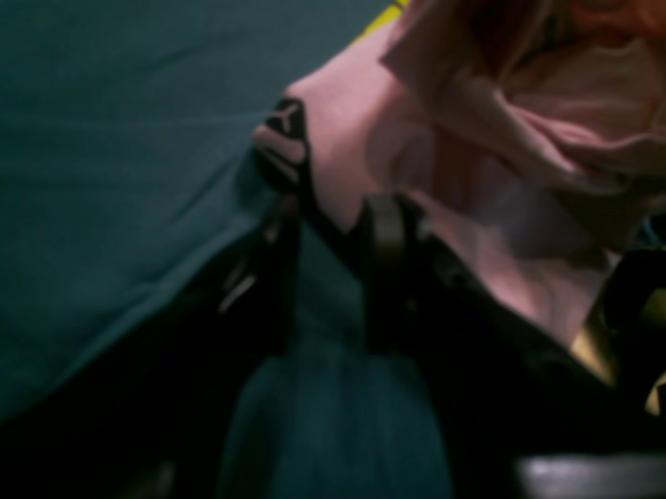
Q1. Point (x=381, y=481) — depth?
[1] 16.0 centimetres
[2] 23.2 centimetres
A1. 1

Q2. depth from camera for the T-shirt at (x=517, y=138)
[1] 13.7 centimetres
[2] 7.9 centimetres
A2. 1

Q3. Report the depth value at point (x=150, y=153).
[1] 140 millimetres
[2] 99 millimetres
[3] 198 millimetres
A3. 1

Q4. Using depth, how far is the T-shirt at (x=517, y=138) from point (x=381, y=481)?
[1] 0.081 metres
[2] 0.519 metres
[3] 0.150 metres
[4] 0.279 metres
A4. 3

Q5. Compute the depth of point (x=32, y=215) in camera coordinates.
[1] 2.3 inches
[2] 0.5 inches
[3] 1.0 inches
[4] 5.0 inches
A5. 4

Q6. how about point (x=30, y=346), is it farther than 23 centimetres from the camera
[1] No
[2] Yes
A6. 1

